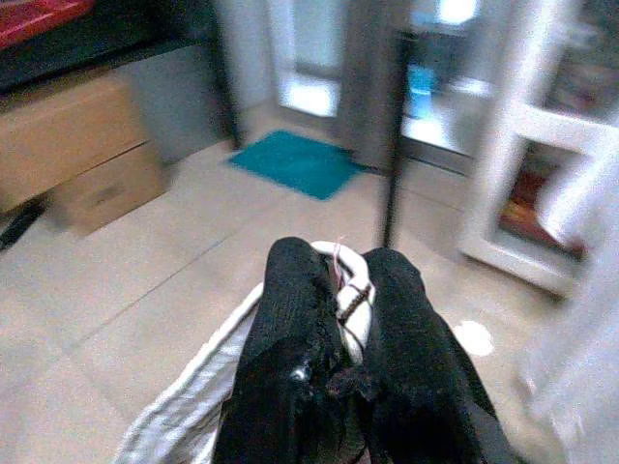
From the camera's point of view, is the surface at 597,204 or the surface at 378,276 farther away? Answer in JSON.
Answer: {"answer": "surface at 597,204"}
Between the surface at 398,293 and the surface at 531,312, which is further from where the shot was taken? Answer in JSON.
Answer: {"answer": "surface at 531,312"}
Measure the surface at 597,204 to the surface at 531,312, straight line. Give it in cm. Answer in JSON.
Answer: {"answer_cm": 60.8}
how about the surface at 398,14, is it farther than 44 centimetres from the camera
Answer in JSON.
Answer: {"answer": true}
